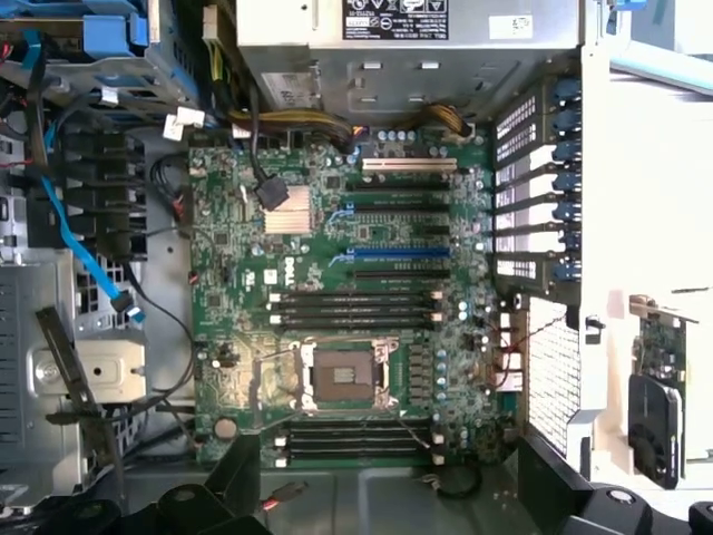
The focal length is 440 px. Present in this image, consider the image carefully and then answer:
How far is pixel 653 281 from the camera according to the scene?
438 millimetres

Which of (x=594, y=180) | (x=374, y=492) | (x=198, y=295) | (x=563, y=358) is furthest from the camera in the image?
(x=198, y=295)

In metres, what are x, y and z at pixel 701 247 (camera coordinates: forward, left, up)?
(0.441, -0.352, 0.025)

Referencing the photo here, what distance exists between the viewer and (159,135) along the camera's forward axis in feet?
1.303

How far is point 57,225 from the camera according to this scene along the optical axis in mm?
326

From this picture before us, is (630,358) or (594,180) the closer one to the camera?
(594,180)

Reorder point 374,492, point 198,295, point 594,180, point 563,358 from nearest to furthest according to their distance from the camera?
1. point 594,180
2. point 563,358
3. point 374,492
4. point 198,295

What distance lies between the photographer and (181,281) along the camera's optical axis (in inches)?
16.69

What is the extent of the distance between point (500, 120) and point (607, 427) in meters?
0.326

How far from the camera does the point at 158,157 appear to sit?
40.2 centimetres

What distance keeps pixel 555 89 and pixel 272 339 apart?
311 mm

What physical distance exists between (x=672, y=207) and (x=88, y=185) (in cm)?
53.6

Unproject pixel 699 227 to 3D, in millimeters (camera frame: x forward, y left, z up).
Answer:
(441, -349, 45)

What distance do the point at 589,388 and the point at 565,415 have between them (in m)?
0.047

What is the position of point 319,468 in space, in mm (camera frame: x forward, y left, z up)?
(421, 35, -189)

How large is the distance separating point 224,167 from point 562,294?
1.016ft

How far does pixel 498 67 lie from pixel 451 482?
34.7cm

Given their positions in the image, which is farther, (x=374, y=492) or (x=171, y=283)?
(x=171, y=283)

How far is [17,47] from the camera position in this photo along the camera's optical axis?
27.4cm

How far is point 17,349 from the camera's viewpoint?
0.324 meters

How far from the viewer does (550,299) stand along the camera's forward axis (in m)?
0.341

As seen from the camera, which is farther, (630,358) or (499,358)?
(630,358)

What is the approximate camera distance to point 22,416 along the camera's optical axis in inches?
12.89
